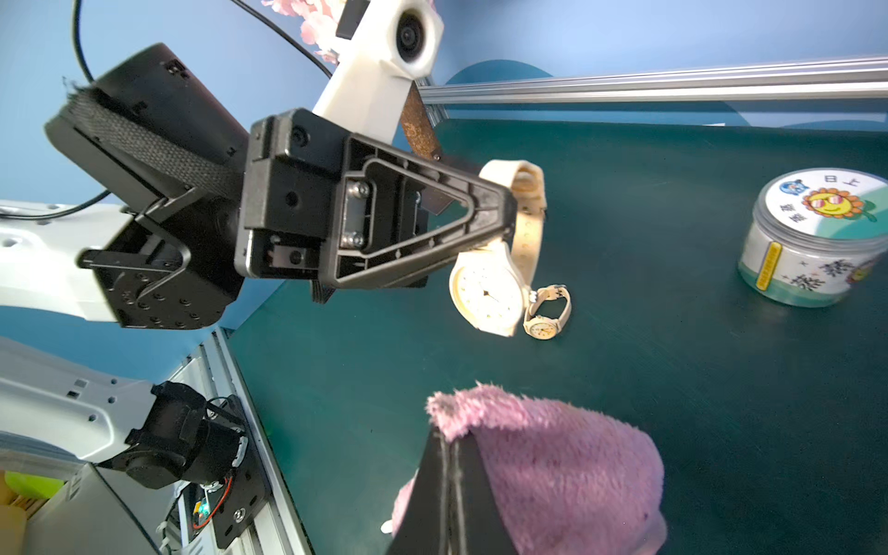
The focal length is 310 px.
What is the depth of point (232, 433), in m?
0.429
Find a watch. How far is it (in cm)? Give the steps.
Pixel: (541, 326)
Endpoints: (539, 339), (557, 285)
Span in the image = sqrt((557 - 539)^2 + (339 - 285)^2) = 57 px
True span: about 7.2 cm
Distance = focal length * true span / span in the image = 310 * 7.2 / 57 = 39.2 cm
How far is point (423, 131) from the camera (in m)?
0.557
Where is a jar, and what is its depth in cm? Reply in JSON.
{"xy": [812, 251], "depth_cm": 25.3}
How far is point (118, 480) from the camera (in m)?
0.512
